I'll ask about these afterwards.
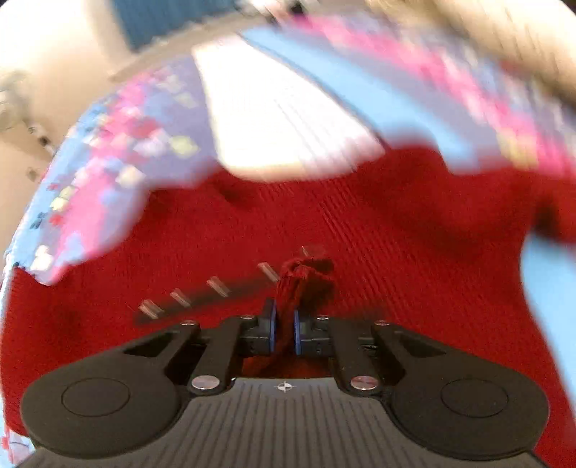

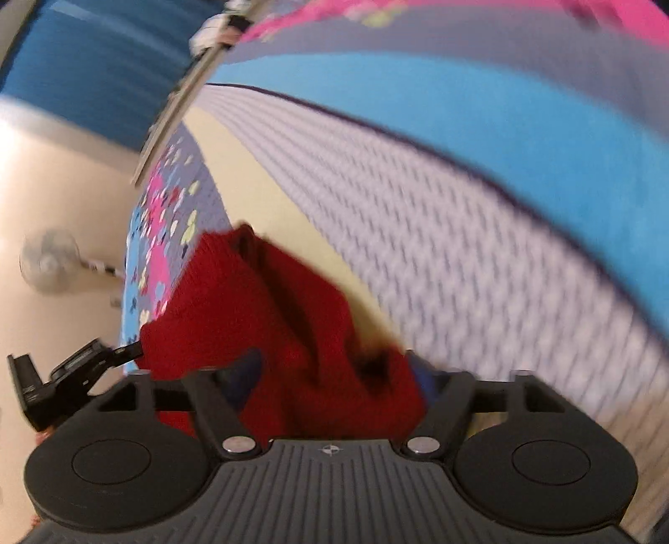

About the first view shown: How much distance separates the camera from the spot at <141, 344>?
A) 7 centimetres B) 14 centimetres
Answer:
A) 7 centimetres
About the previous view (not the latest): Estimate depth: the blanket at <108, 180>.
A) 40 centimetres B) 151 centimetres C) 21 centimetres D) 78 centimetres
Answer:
A) 40 centimetres
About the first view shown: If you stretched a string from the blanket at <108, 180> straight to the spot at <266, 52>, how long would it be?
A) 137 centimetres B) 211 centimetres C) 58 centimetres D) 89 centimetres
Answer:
C) 58 centimetres
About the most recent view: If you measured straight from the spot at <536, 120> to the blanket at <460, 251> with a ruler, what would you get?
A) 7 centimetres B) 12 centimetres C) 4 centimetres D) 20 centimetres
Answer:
B) 12 centimetres
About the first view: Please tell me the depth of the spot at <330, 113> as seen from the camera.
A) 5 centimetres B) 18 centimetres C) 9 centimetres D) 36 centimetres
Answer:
D) 36 centimetres
